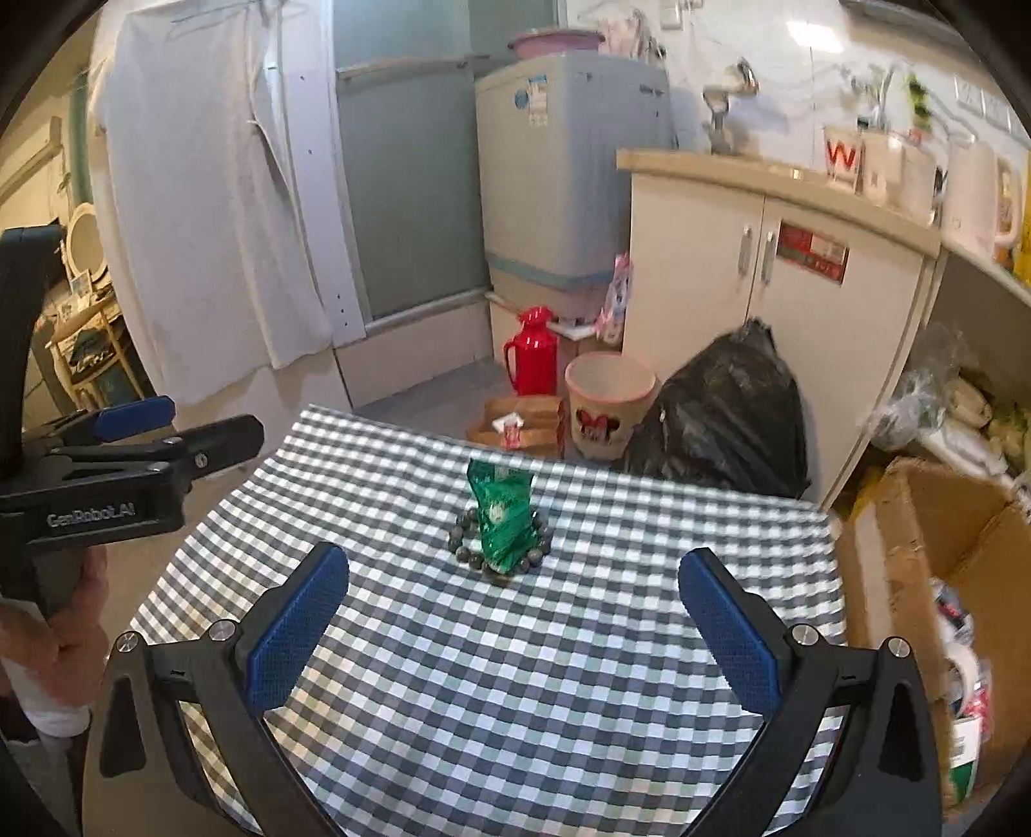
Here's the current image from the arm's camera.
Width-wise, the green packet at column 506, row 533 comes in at 3.9cm.
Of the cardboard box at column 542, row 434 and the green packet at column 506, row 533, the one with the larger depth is the cardboard box.
